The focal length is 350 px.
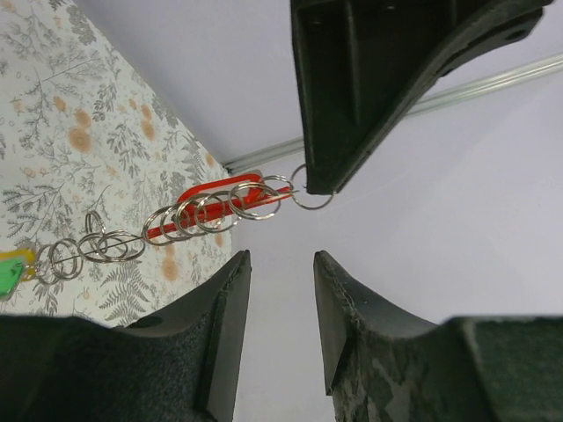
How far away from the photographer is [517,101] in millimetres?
834

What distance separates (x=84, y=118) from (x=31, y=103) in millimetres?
85

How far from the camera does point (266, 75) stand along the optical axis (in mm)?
805

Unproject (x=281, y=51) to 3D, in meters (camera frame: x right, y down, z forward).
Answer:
(-0.006, -0.361, 0.755)

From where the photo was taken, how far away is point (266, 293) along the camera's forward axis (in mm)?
834

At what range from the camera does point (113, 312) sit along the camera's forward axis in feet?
1.613

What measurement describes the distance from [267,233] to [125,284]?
17.35 inches

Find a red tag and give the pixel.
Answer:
[214, 188]

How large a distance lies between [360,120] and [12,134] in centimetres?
45.5

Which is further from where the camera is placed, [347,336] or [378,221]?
[378,221]

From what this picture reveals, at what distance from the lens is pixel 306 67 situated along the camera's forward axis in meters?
0.149

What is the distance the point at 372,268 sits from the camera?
30.23 inches

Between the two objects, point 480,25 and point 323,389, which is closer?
point 480,25

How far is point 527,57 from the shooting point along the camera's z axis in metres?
0.817

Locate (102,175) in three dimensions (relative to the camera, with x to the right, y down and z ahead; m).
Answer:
(-0.285, -0.062, 0.536)

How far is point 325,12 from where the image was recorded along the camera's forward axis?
14.0 centimetres

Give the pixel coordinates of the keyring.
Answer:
(303, 206)

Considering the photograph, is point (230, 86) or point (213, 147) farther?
point (213, 147)

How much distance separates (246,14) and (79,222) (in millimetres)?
507
